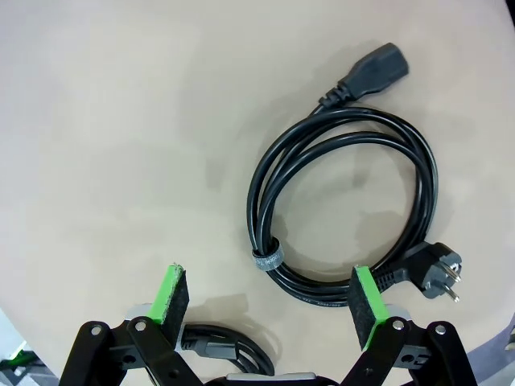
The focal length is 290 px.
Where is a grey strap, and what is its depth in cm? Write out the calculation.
Location: (267, 263)
Edges: (255, 264), (283, 251)
Span in the image = √((283 − 255)² + (264 − 251)²) = 31 px
Real span ≈ 1.9 cm
Depth = focal length × real span ÷ span in the image = 290 × 1.9 ÷ 31 = 17.8 cm
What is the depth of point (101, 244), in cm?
20.1
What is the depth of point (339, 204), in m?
0.190
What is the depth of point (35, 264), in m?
0.210
